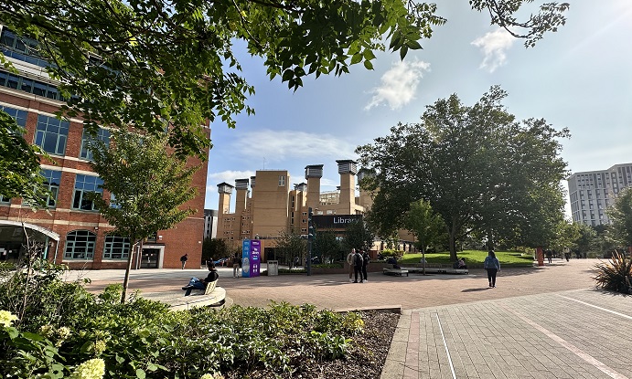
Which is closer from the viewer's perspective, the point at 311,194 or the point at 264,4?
the point at 264,4

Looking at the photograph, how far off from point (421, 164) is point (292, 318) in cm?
2761

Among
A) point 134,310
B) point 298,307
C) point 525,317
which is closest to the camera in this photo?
point 134,310

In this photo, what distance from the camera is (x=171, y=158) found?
30.8 ft

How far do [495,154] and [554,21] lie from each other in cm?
2543

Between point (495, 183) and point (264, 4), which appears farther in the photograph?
point (495, 183)

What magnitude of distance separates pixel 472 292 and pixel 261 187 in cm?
6034

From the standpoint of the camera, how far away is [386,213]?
2998 centimetres

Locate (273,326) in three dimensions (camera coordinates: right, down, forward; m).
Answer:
(-0.63, 2.01, 4.51)

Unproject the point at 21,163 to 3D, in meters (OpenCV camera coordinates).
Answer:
(-5.09, -0.46, 5.16)

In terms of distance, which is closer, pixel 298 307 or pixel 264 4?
pixel 264 4

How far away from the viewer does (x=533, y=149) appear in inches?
1105

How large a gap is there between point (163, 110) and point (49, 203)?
92.4ft

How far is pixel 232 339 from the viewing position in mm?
3773

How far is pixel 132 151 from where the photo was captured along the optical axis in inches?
348

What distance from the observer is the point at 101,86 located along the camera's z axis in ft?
13.7

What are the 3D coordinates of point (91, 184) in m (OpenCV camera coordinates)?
(-20.28, -0.50, 27.25)

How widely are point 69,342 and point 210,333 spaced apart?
4.82ft

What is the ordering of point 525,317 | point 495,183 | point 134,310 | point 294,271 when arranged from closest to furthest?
point 134,310
point 525,317
point 294,271
point 495,183

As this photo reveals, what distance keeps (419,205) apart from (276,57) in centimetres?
2090

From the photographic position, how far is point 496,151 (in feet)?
91.6

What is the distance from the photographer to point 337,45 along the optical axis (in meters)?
2.67

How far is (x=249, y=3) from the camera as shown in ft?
12.4
